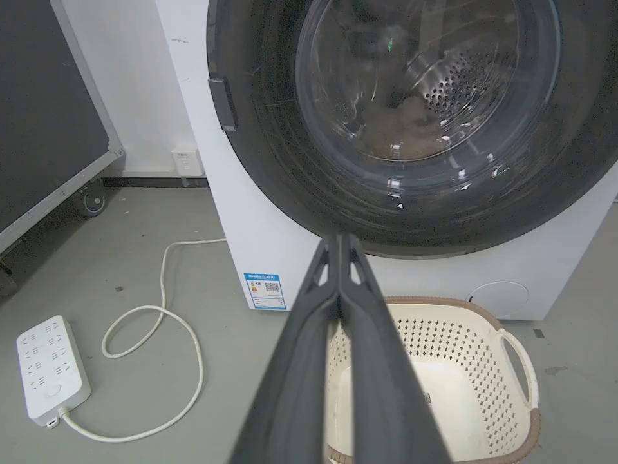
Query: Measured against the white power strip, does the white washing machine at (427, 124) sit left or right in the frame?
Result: Right.
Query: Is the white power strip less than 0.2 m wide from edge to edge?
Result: Yes.
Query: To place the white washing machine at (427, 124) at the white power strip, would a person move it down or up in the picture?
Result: Down.
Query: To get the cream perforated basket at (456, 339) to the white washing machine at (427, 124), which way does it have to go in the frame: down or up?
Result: Up.
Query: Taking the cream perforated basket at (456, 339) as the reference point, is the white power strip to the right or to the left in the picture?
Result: Left.
